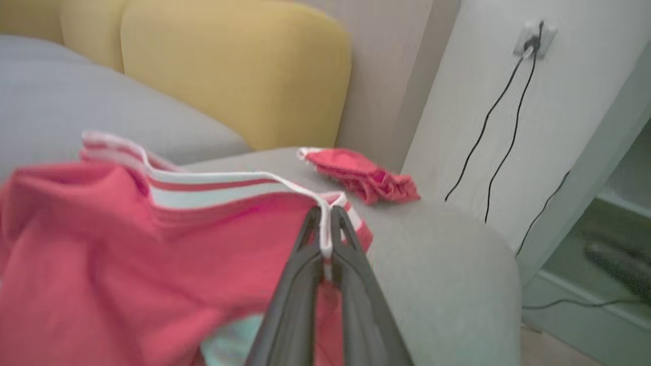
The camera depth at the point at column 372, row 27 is 74 cm.
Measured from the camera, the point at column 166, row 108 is 67 cm away.
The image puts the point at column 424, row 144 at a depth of 100 cm.
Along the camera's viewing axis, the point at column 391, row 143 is 83 cm out.
